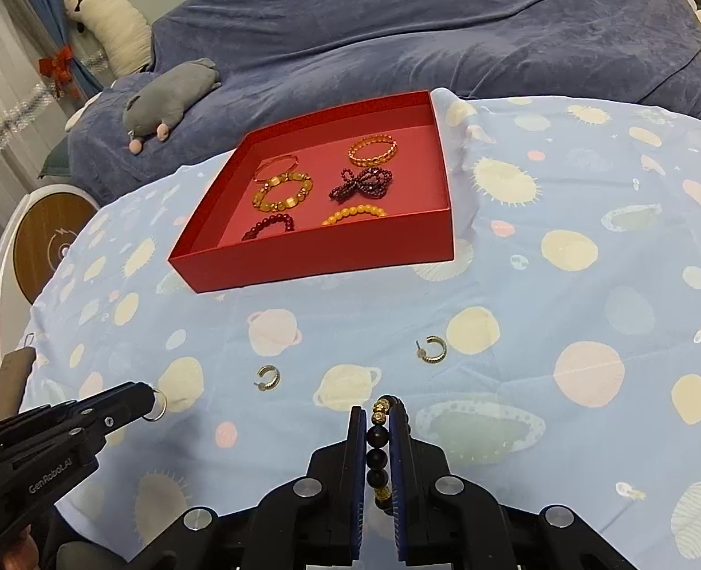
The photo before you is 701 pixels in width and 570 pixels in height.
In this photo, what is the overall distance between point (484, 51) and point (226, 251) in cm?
87.0

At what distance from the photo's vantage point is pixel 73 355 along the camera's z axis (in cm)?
34.5

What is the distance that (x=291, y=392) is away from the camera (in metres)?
0.227

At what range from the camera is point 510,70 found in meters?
0.712

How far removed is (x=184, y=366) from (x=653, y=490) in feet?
1.131

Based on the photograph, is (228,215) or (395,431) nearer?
(395,431)

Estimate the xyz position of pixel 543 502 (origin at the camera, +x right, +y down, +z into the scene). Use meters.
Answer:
(0.099, 0.109, 0.137)

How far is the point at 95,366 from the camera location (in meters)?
0.316

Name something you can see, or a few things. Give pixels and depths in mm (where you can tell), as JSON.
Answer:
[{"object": "planet-print tablecloth", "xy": [633, 300], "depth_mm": 190}, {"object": "black bead bracelet", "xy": [380, 453]}]

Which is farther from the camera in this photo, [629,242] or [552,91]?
[552,91]

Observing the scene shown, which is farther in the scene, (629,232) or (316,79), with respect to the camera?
(316,79)

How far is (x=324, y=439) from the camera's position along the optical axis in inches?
7.84

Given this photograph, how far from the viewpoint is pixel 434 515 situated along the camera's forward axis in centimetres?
6.2

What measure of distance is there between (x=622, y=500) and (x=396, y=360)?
0.538 ft

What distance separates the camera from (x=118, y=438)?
0.244m

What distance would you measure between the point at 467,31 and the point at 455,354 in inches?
44.86

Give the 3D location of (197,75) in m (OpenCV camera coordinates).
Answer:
(-0.581, -0.799, 1.078)

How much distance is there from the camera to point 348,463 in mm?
81
